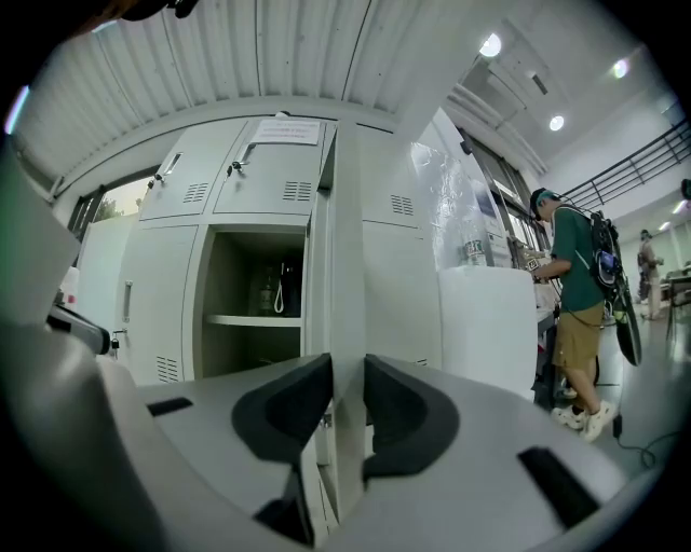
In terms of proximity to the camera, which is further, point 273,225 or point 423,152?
point 423,152

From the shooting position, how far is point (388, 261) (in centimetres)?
38.3

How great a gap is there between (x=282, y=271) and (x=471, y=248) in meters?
0.65

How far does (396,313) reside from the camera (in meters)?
0.36

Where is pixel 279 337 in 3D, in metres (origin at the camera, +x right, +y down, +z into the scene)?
(-0.288, 0.255, 0.624)

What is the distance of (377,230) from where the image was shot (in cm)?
39.6

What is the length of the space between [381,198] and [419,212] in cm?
12.3

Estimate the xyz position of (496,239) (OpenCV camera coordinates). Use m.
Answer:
(1.400, -0.349, 1.220)

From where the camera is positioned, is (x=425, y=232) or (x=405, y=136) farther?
(x=405, y=136)

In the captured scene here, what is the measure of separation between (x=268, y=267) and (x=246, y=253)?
0.12 meters

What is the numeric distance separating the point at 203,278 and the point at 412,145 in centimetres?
85.3

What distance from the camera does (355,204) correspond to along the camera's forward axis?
12.0 cm

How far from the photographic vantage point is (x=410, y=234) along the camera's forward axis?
417 mm

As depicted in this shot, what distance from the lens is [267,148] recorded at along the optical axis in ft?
1.27

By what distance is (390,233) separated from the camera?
0.40 m

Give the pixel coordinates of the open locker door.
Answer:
(349, 247)

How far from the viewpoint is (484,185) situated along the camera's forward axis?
1.39 m

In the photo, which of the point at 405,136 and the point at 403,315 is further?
the point at 405,136
